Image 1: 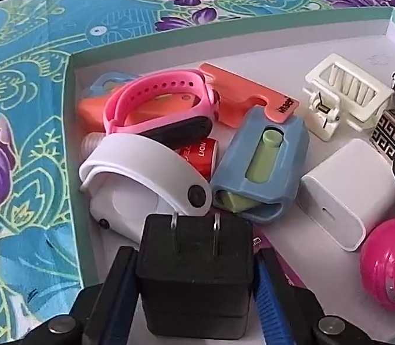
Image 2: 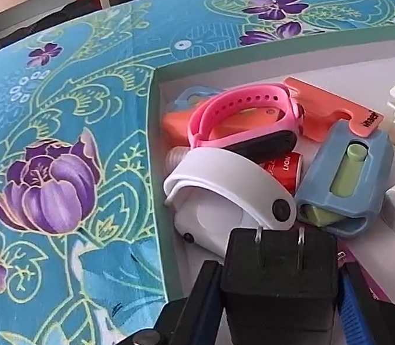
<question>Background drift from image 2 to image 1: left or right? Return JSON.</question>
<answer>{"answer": "left"}</answer>
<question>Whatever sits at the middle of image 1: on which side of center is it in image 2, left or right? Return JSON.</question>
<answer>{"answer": "right"}</answer>
